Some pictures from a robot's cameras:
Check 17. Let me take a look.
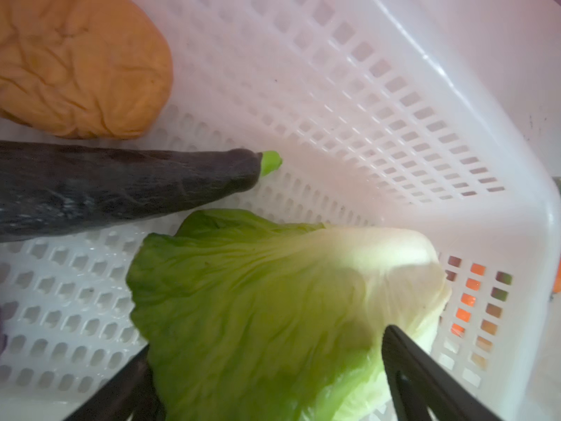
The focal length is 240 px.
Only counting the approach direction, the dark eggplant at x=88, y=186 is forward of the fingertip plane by 3 centimeters.
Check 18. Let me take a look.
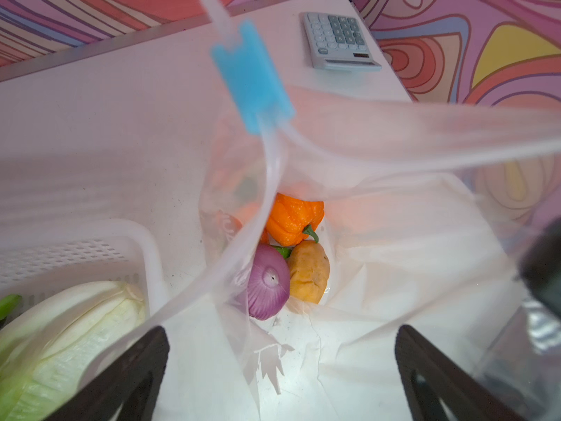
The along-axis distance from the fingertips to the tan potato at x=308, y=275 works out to 17 centimeters.
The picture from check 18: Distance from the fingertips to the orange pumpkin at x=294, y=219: 20 centimeters.
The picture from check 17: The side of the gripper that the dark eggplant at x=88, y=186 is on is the left.
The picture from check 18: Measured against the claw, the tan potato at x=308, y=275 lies right.
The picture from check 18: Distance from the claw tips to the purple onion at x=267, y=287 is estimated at 17 centimeters.
